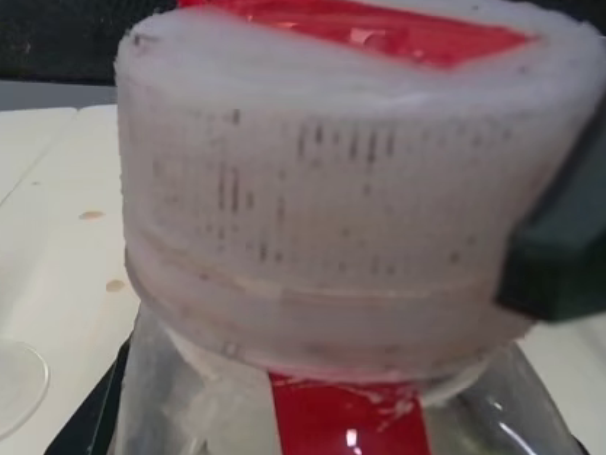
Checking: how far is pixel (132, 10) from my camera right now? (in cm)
8.2 cm
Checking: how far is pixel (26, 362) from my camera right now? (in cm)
25.2 cm
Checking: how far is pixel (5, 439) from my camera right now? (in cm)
21.6 cm
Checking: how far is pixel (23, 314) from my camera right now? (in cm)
28.4 cm
